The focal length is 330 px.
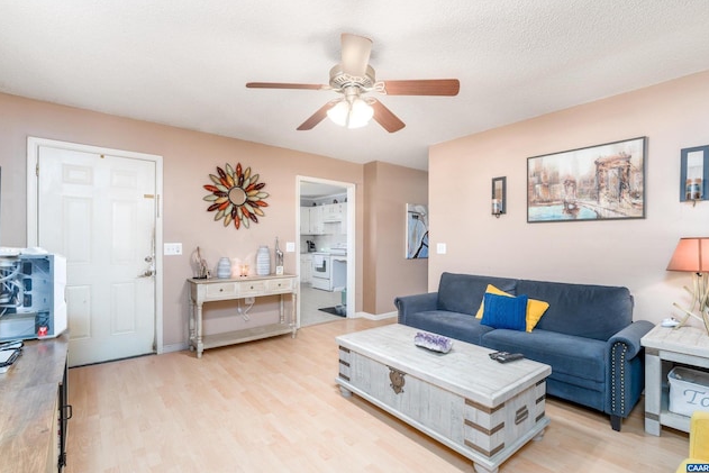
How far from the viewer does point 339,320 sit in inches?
193

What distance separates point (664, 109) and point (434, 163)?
2.16 meters

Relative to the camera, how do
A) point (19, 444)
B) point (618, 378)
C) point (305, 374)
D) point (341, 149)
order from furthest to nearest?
point (341, 149) → point (305, 374) → point (618, 378) → point (19, 444)

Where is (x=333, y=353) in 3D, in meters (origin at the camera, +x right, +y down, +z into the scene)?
(-0.23, 1.26, 3.50)

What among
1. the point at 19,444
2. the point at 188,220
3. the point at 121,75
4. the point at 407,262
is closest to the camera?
the point at 19,444

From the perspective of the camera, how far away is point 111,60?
2.24 metres

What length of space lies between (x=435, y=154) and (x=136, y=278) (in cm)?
369

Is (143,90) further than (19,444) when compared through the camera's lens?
Yes

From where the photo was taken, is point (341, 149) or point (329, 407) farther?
point (341, 149)

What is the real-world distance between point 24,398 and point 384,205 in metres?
4.38

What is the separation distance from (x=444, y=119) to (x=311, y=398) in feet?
9.35

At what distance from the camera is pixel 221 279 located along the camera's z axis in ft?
11.8

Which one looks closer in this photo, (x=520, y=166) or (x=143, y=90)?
(x=143, y=90)

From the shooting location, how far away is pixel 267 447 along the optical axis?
1915 millimetres

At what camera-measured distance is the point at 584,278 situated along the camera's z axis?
9.67ft

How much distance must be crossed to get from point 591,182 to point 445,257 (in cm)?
169

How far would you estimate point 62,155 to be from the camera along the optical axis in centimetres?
297

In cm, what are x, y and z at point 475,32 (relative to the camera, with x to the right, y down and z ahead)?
(72, -121, 194)

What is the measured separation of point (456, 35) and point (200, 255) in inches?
127

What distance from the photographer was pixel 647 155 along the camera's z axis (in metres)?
2.61

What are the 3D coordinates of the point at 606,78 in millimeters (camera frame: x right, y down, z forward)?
(1905, -1198, 2477)

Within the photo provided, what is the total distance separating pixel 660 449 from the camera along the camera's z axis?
190 cm

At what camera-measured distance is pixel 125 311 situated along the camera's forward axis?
3.27m
